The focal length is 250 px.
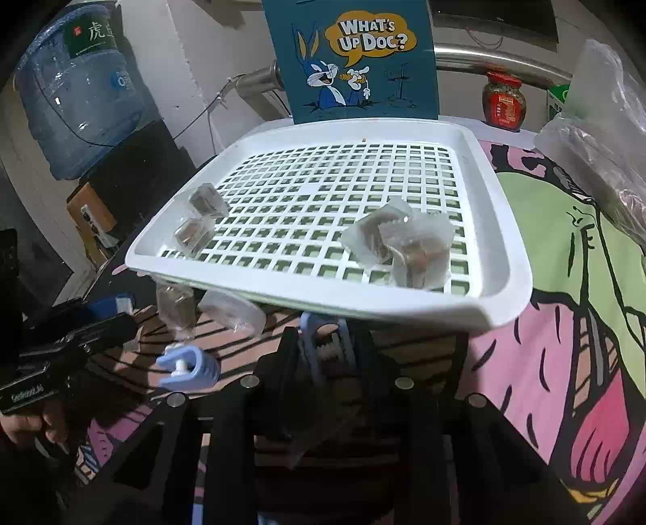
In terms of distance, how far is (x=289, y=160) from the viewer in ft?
0.912

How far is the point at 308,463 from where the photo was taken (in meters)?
0.093

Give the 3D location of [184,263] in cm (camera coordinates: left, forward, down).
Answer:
(9.4, 14.8, -0.5)

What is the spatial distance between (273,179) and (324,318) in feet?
0.594

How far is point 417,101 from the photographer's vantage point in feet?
0.984

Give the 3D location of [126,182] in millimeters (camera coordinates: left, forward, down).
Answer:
(375, 337, -169)

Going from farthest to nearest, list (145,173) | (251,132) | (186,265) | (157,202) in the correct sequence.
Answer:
1. (251,132)
2. (157,202)
3. (145,173)
4. (186,265)

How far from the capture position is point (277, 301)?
0.118m

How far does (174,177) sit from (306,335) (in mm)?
521

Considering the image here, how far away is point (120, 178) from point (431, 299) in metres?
0.515

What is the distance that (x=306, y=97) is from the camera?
36.0cm

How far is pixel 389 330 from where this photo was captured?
0.131 m

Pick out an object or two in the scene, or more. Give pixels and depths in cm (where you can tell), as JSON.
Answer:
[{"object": "water bottle", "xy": [80, 89]}, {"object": "light blue clip", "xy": [323, 335], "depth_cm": 13.6}]

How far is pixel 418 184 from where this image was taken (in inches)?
7.57

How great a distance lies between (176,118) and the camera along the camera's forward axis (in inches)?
16.43

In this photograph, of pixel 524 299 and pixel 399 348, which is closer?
pixel 524 299

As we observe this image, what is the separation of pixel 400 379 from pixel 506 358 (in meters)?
0.075

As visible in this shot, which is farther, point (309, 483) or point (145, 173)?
point (145, 173)
